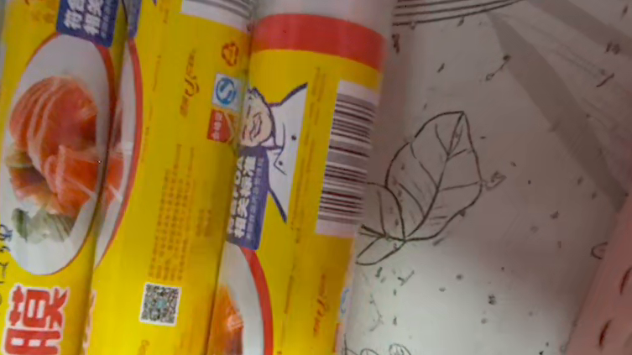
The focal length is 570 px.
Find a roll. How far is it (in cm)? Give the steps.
Pixel: (323, 23)
Edges: (210, 326), (341, 347)
Apparent span = sqrt((341 - 210)^2 + (347 - 326)^2) = 133 px
Actual span: about 3.8 cm
Depth = focal length * actual span / apparent span = 570 * 3.8 / 133 = 16.3 cm
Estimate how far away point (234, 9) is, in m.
0.164
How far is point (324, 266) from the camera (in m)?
0.155
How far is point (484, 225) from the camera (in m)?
0.182
